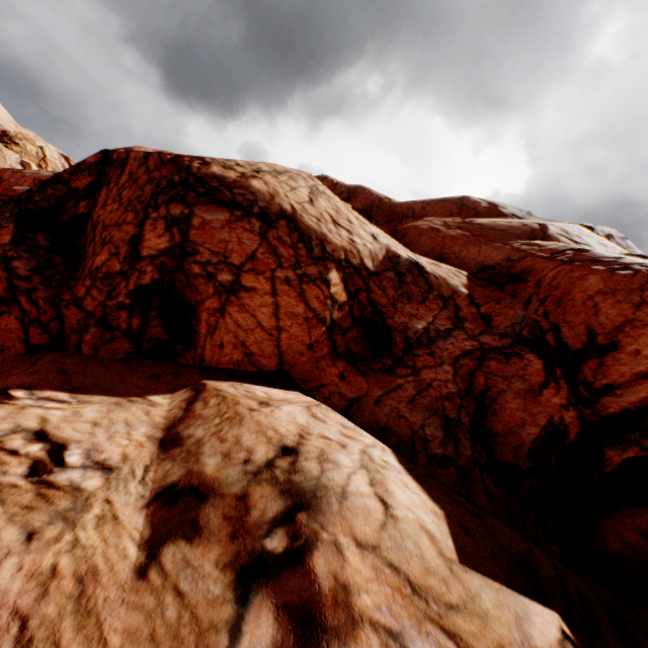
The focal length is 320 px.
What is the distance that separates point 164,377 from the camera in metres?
7.21

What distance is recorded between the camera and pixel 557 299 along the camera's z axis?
9711mm

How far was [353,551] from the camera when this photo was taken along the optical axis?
12.3 feet

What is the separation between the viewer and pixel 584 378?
8.70 metres

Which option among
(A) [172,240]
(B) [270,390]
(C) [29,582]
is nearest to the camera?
(C) [29,582]

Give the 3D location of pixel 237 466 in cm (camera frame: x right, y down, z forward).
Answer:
(-124, 204, 466)

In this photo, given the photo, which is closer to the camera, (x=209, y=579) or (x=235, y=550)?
(x=209, y=579)

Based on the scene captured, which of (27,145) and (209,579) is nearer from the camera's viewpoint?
(209,579)

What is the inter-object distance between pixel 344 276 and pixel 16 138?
70.1m

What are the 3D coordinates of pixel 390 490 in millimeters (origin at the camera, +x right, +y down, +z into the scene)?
(967, 2428, 4723)

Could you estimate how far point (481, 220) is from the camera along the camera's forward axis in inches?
656

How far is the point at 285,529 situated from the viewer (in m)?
3.86

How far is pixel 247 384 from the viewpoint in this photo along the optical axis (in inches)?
294

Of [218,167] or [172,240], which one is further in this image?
[218,167]

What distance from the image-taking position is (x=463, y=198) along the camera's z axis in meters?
20.5

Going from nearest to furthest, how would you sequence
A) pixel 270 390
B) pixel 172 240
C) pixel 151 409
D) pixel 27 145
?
pixel 151 409 → pixel 270 390 → pixel 172 240 → pixel 27 145

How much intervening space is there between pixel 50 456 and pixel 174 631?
3014 millimetres

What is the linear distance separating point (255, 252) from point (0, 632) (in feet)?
23.4

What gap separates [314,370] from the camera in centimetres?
862

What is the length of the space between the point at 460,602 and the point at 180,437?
4460 mm

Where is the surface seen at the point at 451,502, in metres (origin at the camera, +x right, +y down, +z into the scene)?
(1.95, 2.75, 4.98)

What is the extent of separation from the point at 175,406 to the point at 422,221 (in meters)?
16.0

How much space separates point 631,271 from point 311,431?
31.7 feet
